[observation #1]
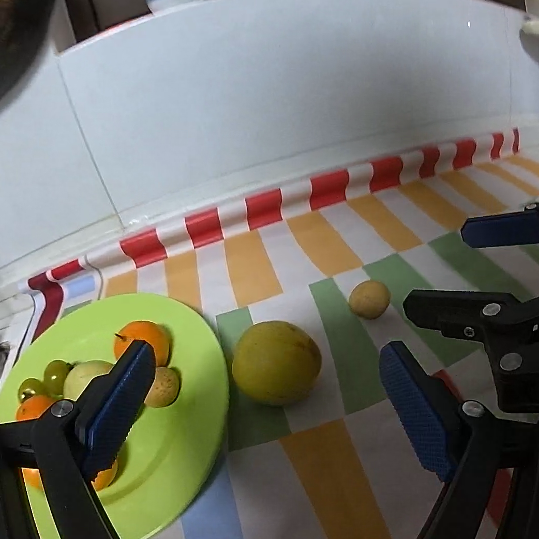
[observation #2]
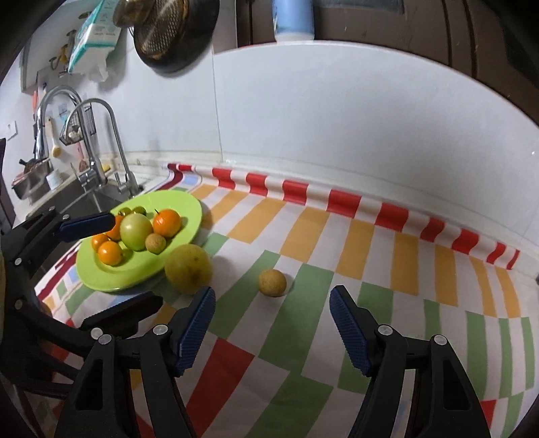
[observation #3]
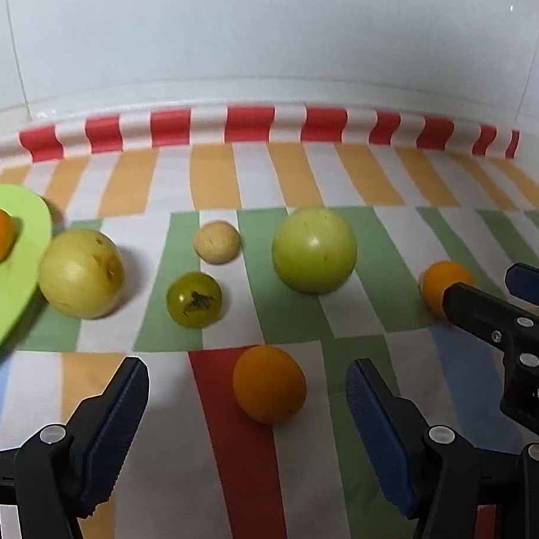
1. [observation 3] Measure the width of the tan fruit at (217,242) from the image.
Around 3.0 centimeters, I'd say.
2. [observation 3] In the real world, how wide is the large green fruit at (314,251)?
Something like 4.8 centimeters.
